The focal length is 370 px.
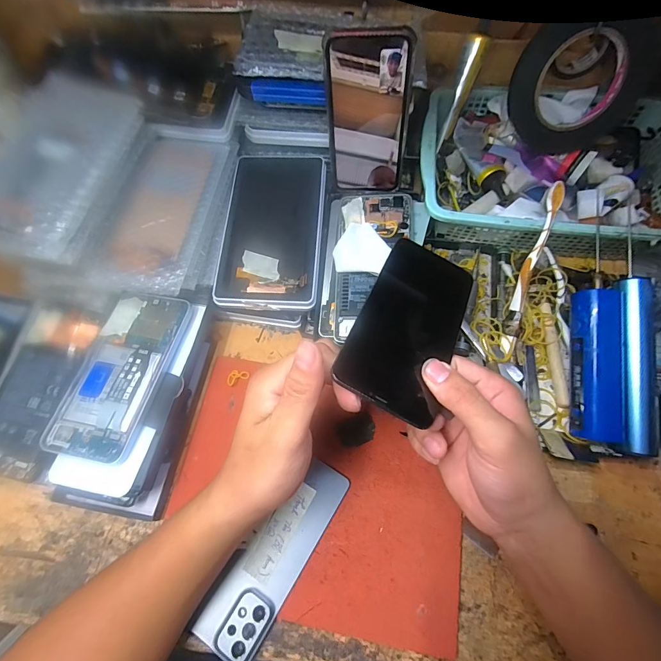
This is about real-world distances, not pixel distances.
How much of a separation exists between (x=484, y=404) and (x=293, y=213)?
0.872 ft

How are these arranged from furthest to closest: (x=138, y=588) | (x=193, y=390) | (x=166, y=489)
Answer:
(x=193, y=390)
(x=166, y=489)
(x=138, y=588)

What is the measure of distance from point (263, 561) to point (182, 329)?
21.5cm

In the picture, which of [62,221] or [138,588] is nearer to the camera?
[138,588]

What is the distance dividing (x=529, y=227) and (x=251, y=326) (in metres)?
0.290

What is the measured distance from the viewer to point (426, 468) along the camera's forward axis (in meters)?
0.325

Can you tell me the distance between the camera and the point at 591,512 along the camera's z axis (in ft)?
1.019

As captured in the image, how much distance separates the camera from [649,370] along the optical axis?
309mm

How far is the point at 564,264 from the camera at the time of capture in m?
0.402

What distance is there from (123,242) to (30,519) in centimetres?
25.7

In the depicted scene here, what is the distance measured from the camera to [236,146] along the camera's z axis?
1.288 feet

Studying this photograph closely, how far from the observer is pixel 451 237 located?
40.4 centimetres

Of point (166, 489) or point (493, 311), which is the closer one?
point (166, 489)

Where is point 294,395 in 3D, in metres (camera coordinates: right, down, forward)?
(-0.022, 0.039, 0.221)

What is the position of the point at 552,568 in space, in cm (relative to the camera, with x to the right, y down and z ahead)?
(13.9, 14.9, 22.9)

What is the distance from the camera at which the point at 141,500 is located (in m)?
0.320

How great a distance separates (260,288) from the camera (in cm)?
35.2

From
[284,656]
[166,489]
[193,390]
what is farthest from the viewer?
[193,390]

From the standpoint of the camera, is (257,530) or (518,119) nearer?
(257,530)

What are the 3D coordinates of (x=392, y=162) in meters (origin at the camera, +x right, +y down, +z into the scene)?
(0.063, -0.173, 0.377)

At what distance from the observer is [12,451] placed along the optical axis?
31.9 cm

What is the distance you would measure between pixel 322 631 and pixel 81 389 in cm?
28.3

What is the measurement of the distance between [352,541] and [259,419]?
157mm
